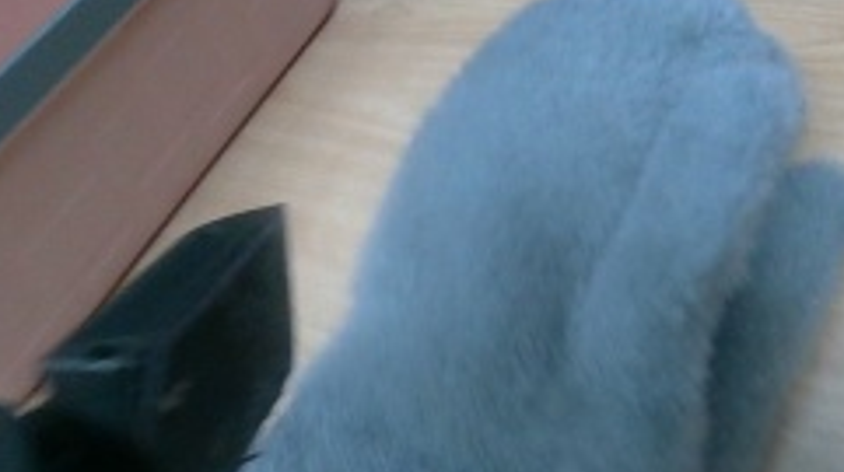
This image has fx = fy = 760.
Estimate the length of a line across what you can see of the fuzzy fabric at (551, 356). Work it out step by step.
True size ≈ 10.3 cm
Edges: (366, 260), (758, 464)
Apparent size = sqrt((758 - 366)^2 + (464 - 260)^2) = 442 px
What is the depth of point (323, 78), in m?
0.332
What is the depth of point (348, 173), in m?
0.293
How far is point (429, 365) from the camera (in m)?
0.157
